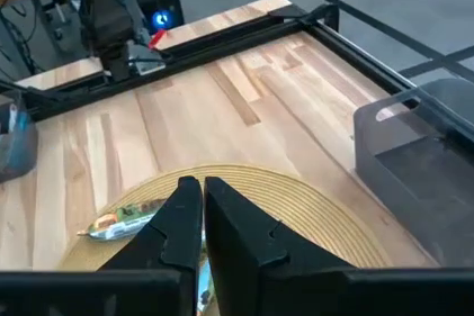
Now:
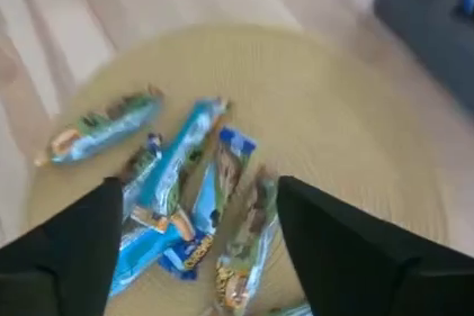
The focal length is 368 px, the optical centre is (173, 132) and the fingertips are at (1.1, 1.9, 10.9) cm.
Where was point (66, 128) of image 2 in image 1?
[108, 213]
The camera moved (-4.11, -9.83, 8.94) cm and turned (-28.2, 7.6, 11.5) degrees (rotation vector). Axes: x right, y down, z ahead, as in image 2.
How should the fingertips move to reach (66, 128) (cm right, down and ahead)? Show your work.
In image 1: (108, 213)
Lens distortion: small
With the camera's turn undone = (108, 213) rotated by (28.2, -7.6, -11.5) degrees = (54, 46)
Parallax in y = 46 - 128 = -82 px
Pixels from centre = 46 - 132 = -86 px
Depth = (focal length * move down - pixels from centre * move ahead) / parallax = (368 * (-9.83) - (-86) * 8.94) / (-82) = (-3617.44 - (-768.84)) / (-82) = -2848.6 / (-82) = 34.7 cm
Right of the camera = (x - centre x) * depth / focal length = (66 - 173) * 34.7 / 368 = -10.1 cm
Down from the camera = (y - centre y) * depth / focal length = (128 - 132) * 34.7 / 368 = -0.4 cm
Offset = (right, down, depth) - fingertips = (-10.1, -0.4, 34.7) - (1.1, 1.9, 10.9) = (-11.2, -2.3, 23.8) cm
Between the fingers? no
